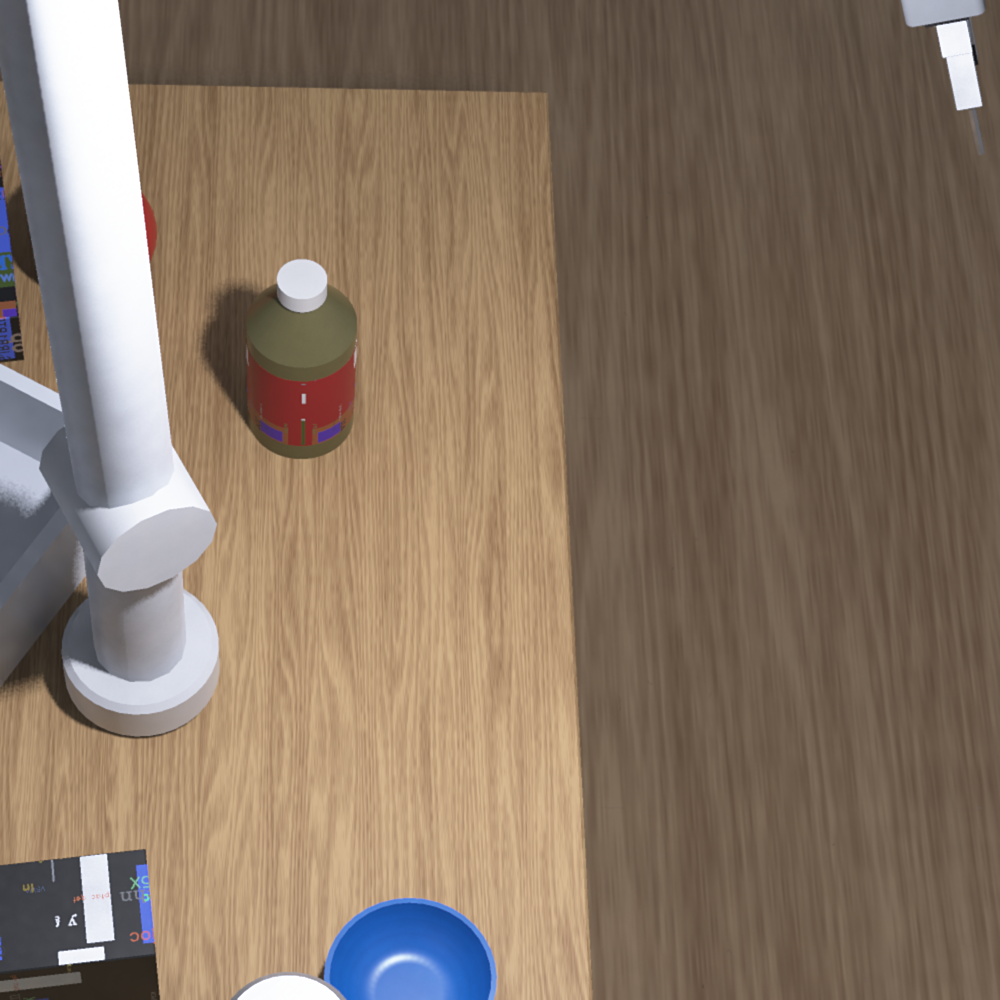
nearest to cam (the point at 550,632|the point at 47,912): The point at 47,912.
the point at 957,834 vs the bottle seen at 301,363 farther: The point at 957,834.
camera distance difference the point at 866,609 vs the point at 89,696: 2.7 ft.
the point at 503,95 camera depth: 6.5 ft.
